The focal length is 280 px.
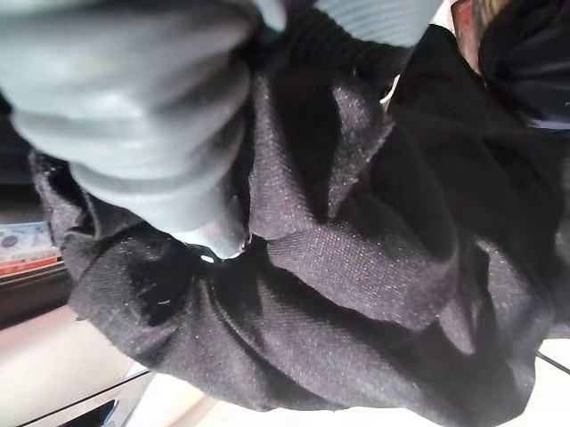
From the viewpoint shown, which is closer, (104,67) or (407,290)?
(104,67)

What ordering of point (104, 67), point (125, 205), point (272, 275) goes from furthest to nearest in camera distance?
point (272, 275), point (125, 205), point (104, 67)

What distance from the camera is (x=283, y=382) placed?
94mm

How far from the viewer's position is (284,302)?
0.08 metres

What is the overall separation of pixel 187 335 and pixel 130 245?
0.116 feet

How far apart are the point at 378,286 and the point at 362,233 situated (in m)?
0.01

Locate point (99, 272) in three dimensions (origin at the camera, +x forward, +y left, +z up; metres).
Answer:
(0.079, 0.048, -0.013)

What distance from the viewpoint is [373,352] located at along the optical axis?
78 millimetres

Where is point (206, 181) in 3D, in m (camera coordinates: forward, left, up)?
(0.061, 0.014, 0.010)

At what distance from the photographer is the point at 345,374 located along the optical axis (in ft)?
0.27

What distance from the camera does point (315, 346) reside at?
0.268ft

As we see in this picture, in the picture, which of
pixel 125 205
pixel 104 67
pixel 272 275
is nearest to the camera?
pixel 104 67

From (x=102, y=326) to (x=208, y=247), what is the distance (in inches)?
1.54

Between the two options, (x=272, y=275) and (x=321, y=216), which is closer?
(x=321, y=216)

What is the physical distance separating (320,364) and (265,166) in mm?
60

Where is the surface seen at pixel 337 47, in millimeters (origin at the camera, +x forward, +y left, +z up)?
(63, -15, 40)

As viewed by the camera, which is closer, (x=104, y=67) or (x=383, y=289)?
(x=104, y=67)

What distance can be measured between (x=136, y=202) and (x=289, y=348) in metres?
0.06

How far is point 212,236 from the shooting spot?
0.246 ft

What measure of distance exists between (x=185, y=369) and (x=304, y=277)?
0.176ft

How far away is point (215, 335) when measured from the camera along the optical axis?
92 mm

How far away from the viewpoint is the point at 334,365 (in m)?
0.08

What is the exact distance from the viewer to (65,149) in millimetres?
51
